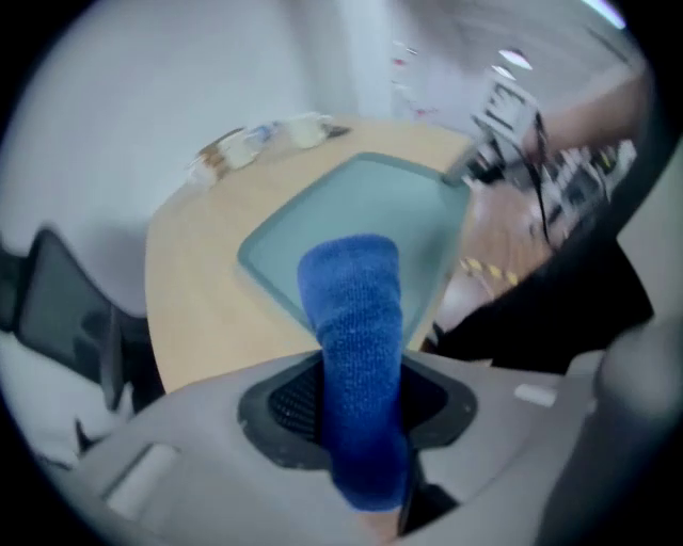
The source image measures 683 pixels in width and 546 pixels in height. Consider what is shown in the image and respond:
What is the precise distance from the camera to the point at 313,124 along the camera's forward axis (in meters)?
0.325

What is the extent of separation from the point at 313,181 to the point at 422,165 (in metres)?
0.209

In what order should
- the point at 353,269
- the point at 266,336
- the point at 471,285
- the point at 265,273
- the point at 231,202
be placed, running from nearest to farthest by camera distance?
the point at 353,269 → the point at 266,336 → the point at 265,273 → the point at 231,202 → the point at 471,285

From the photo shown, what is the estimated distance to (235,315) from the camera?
0.156 meters

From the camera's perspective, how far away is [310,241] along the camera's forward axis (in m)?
0.198

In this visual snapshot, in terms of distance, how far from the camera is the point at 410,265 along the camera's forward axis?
0.551ft

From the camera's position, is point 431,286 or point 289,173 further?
point 289,173

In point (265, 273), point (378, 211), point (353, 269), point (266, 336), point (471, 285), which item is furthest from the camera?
point (471, 285)

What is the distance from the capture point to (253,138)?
0.347 metres

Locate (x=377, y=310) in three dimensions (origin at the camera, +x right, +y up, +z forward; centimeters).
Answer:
(1.6, -2.1, 8.0)

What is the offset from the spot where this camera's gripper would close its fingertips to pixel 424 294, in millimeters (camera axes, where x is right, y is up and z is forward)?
(70, 28, 40)

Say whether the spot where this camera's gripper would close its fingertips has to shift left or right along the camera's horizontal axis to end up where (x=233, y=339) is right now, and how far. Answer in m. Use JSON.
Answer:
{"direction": "left", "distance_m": 0.127}

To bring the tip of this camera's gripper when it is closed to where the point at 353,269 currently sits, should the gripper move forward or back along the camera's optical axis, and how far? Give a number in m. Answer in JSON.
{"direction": "back", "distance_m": 0.023}

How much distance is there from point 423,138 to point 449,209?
332 millimetres

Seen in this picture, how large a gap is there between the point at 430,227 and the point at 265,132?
28.63 inches

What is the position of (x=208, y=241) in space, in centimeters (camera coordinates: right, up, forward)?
(-24.3, 4.9, 23.1)

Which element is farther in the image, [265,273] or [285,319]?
[265,273]

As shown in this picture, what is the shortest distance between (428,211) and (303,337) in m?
0.225

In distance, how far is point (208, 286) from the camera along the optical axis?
0.180 meters

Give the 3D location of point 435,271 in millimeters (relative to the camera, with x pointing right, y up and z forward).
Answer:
(98, -2, 161)

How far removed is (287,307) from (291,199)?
182 millimetres

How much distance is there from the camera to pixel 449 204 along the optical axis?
0.698 feet

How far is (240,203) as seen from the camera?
0.277 m

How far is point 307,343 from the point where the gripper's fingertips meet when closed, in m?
0.050

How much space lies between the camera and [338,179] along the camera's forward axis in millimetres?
267

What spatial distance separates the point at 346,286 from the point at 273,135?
30.66 inches

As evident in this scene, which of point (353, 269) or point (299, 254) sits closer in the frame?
point (353, 269)
